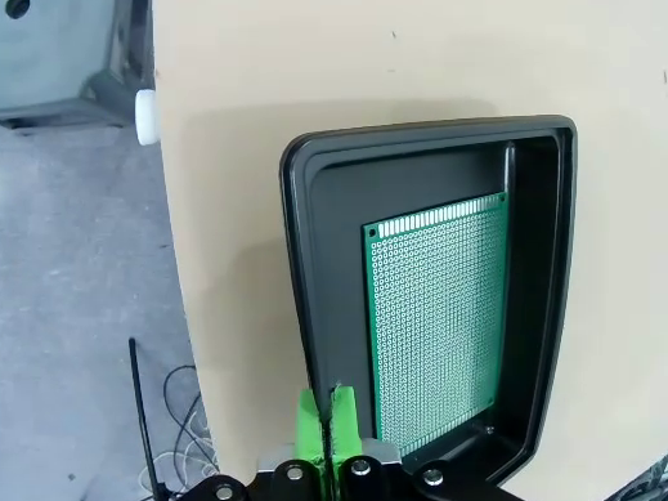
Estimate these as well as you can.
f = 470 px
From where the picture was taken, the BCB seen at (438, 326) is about 0.187 meters away.
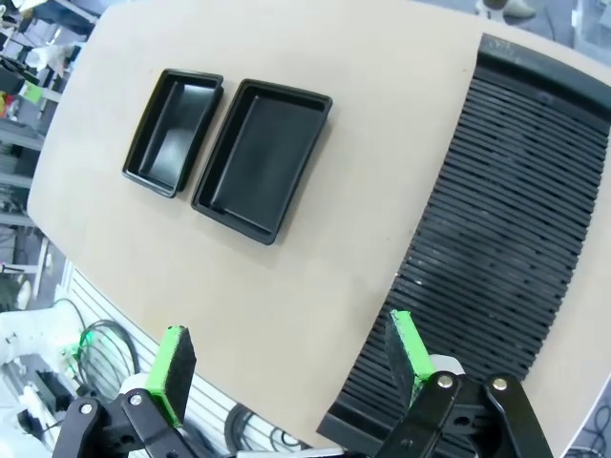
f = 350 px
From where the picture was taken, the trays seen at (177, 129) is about 0.502 meters away.
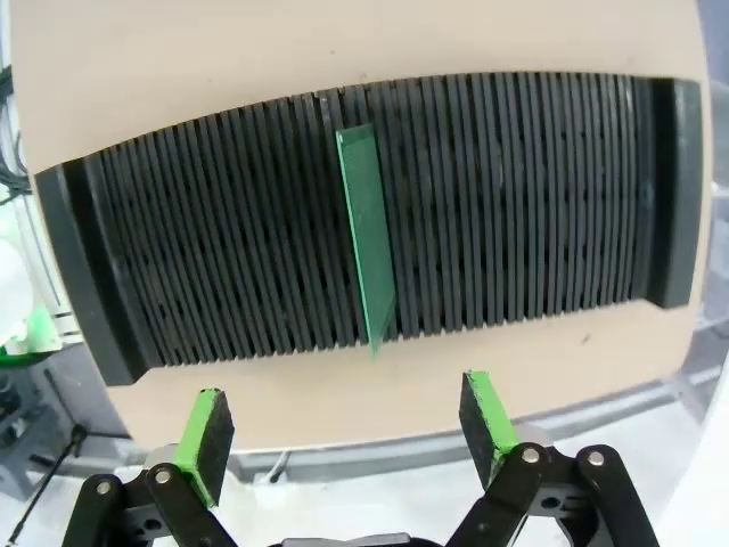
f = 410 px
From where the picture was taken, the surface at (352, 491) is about 1.512 meters away.
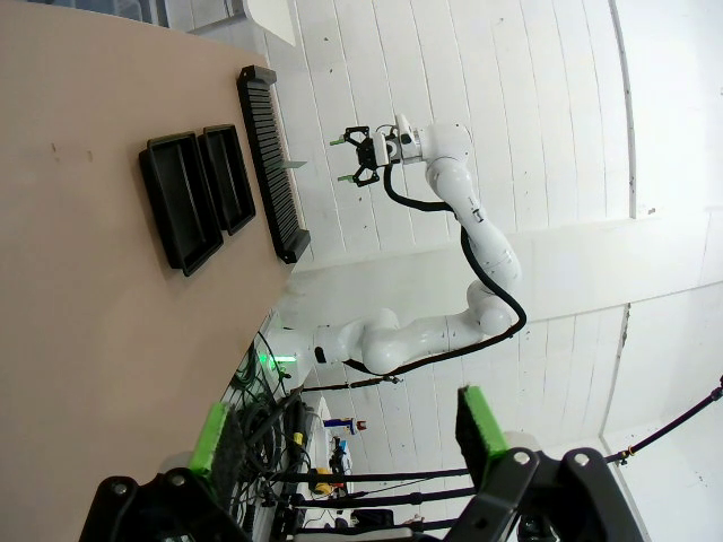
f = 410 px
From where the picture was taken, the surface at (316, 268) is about 2.273 meters away.
